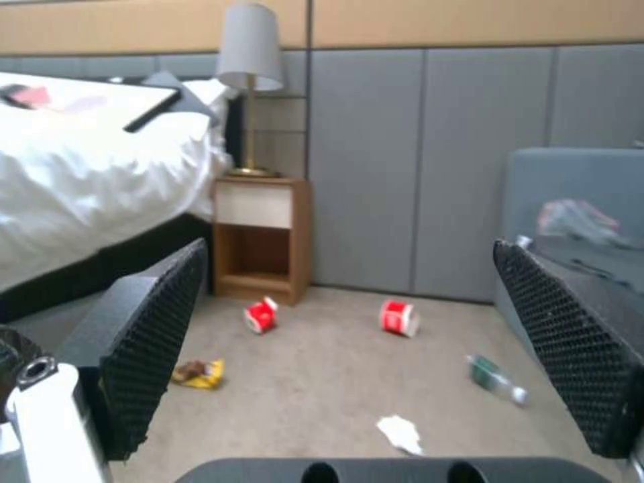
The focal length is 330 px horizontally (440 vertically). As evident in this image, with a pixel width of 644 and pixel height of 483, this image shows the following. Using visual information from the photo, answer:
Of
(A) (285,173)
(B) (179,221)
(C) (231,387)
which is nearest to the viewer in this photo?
(C) (231,387)

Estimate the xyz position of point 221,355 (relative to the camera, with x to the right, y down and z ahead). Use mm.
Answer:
(-336, 286, 1082)

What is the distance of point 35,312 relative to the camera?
761 mm

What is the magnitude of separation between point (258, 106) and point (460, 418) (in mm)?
1414

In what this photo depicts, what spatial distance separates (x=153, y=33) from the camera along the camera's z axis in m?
1.756

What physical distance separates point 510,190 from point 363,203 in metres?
0.666

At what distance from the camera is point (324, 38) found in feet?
5.276

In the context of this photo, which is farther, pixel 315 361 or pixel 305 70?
pixel 305 70

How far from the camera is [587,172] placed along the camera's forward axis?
4.380 ft

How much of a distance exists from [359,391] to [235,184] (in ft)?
2.917

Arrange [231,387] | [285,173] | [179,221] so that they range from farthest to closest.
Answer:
[285,173], [179,221], [231,387]

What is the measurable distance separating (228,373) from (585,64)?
1.704 meters

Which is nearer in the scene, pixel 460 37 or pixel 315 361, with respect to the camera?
pixel 315 361

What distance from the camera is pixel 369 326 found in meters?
1.317

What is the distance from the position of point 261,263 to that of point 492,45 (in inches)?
53.89

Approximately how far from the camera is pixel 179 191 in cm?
115.1

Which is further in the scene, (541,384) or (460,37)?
(460,37)

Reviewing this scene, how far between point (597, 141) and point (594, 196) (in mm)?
223

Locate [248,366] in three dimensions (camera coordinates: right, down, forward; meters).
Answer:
(-0.229, 0.295, 1.015)

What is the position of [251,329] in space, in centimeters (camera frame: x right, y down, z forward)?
(-27.6, 25.8, 126.8)

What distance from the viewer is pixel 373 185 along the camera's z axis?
165.5 cm

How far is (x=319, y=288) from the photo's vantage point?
1.751 meters

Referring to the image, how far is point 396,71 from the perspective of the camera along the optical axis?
61.02 inches
